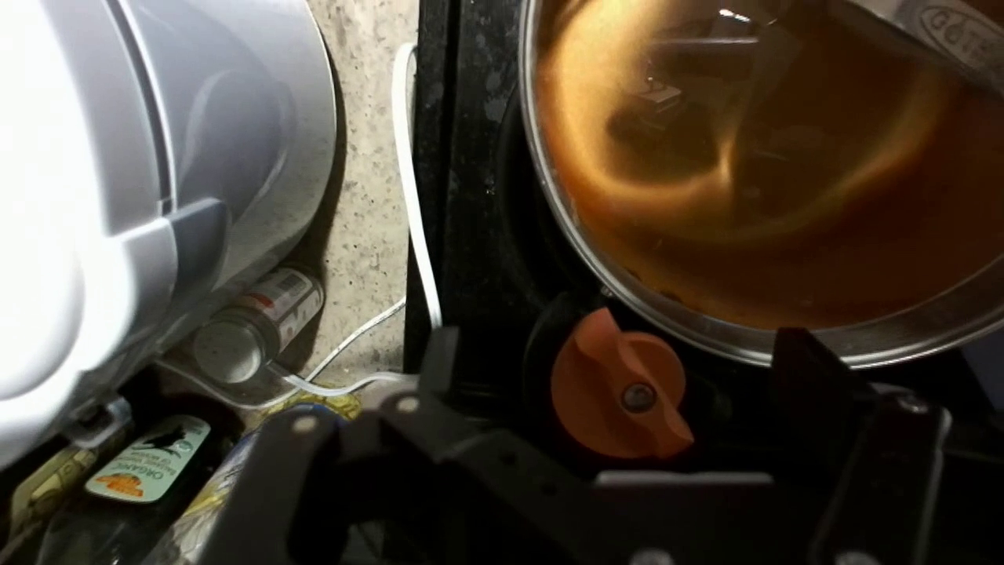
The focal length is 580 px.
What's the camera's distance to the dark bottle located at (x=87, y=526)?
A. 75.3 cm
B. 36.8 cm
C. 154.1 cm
B.
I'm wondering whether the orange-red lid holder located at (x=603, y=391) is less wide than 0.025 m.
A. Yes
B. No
B.
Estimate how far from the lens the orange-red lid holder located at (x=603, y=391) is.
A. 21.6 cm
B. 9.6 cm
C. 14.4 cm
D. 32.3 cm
A.
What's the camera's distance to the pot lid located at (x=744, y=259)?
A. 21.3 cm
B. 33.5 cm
B.
